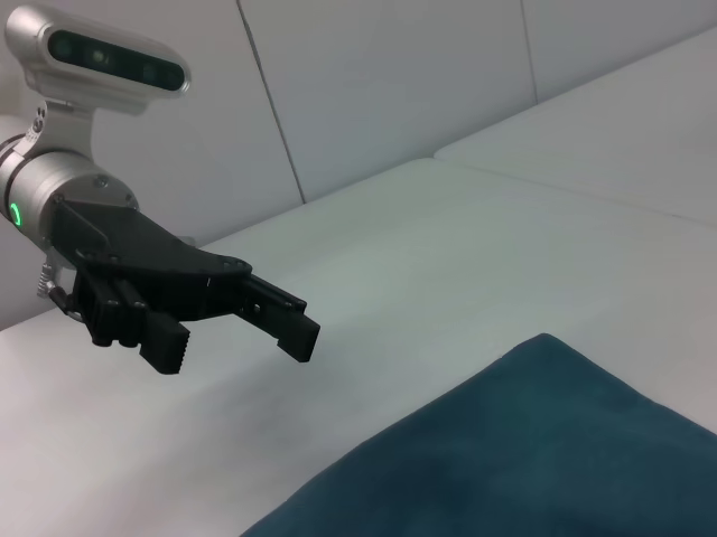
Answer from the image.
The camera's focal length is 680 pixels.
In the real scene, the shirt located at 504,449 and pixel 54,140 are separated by 32 centimeters, point to point.
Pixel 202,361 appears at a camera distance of 57 centimeters.
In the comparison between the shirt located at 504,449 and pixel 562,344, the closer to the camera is the shirt located at 504,449.
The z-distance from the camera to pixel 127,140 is 80 centimeters.
